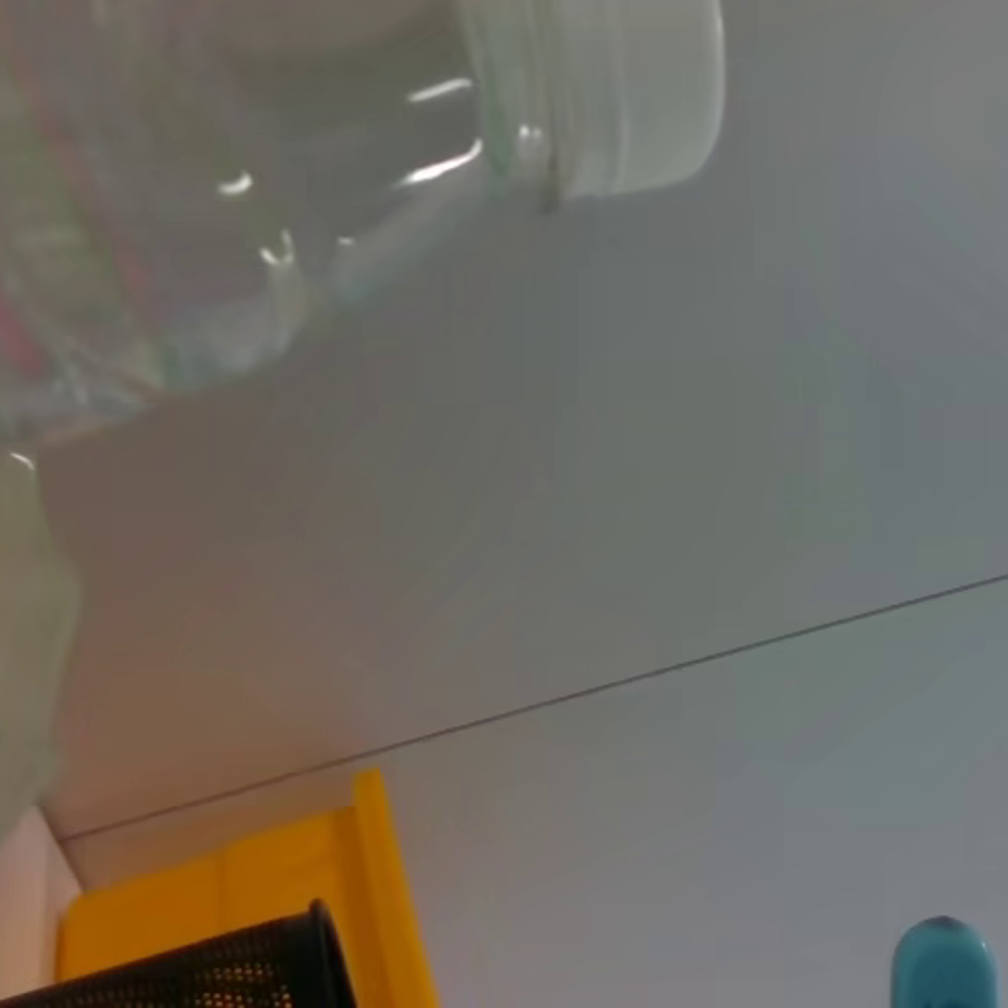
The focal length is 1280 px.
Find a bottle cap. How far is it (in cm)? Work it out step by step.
Pixel: (610, 95)
Edges: (568, 98), (724, 90)
Size in pixels = √((724 − 568)² + (98 − 90)²) = 156 px
True size ≈ 1.7 cm
Distance from the camera = focal length × true size / size in pixels = 1280 × 1.7 / 156 = 13.9 cm
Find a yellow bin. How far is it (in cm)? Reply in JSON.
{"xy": [232, 893], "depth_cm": 46.1}
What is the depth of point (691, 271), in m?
0.44
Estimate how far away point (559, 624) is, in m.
0.52
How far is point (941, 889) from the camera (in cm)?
71.4
